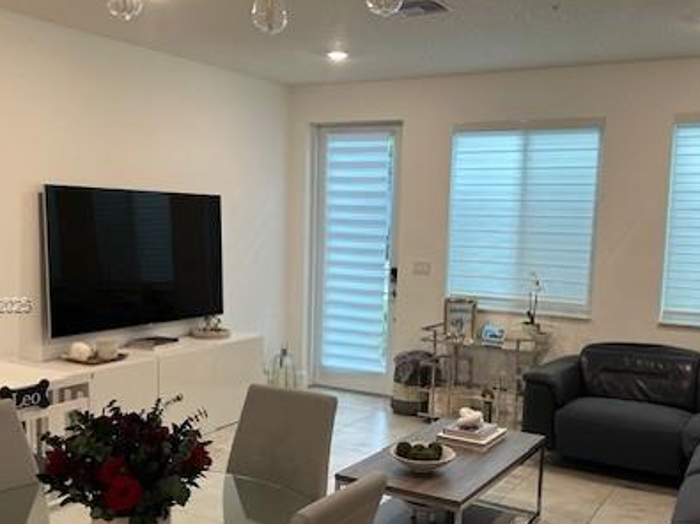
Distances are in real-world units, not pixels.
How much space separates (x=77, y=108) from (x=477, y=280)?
10.5 feet

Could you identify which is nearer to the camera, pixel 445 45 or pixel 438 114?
pixel 445 45

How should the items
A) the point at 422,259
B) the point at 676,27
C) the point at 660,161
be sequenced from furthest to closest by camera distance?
the point at 422,259, the point at 660,161, the point at 676,27

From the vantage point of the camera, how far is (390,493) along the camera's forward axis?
10.3ft

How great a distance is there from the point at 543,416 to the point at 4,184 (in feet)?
11.7

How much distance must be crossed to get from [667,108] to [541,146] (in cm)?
91

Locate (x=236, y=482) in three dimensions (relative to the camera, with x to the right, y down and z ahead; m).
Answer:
(-0.40, 0.79, 2.69)

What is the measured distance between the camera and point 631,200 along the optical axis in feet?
17.8

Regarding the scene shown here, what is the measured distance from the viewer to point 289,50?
5273mm

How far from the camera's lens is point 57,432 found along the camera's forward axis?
4.10 m

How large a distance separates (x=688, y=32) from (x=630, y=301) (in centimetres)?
186

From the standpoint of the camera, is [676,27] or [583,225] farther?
[583,225]

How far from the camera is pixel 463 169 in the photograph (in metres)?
6.12

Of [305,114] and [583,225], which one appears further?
[305,114]

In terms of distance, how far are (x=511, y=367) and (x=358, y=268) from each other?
1.62 metres

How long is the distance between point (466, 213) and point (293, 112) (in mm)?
1844

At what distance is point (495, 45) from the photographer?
4995 millimetres

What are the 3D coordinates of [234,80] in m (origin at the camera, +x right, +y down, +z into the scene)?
(-0.91, -1.42, 6.11)

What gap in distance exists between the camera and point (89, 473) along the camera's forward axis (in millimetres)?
1923

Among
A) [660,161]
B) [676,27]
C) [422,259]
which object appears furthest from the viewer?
[422,259]

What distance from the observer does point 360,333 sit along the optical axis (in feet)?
22.1

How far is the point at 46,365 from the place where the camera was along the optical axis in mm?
4420

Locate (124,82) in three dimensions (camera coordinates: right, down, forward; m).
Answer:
(-1.48, -1.18, 5.12)
